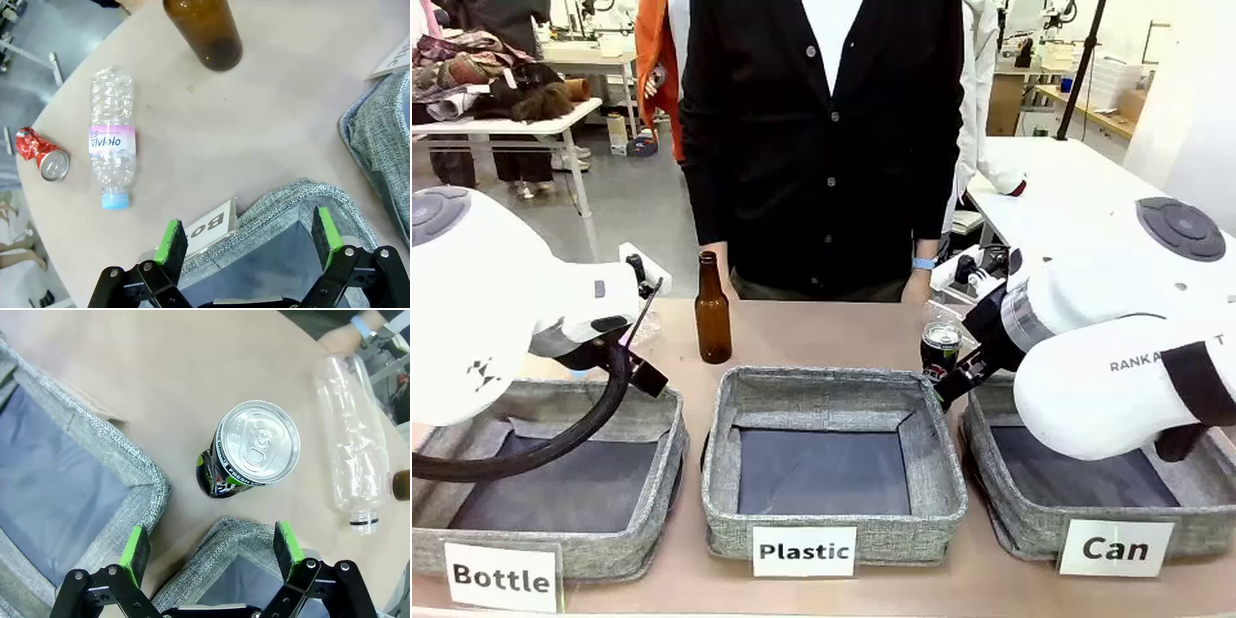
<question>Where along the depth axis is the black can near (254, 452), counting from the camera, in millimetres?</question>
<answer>~139mm.</answer>
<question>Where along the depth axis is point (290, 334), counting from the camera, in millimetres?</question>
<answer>~312mm.</answer>
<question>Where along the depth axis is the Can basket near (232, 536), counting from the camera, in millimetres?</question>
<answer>~174mm.</answer>
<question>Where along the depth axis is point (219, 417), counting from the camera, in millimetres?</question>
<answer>~274mm.</answer>
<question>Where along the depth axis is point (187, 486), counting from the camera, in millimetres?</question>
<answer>~258mm.</answer>
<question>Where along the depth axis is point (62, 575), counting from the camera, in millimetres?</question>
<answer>~212mm.</answer>
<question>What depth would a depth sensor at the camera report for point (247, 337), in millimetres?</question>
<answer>~297mm.</answer>
